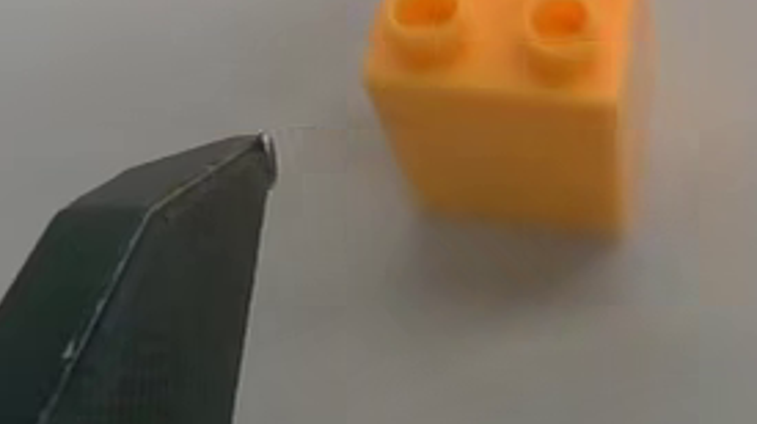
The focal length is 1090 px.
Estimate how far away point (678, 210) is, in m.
0.144
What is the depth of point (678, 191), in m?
0.145
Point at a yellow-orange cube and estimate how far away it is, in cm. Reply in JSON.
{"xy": [507, 50], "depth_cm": 12.1}
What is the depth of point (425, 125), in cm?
12.8
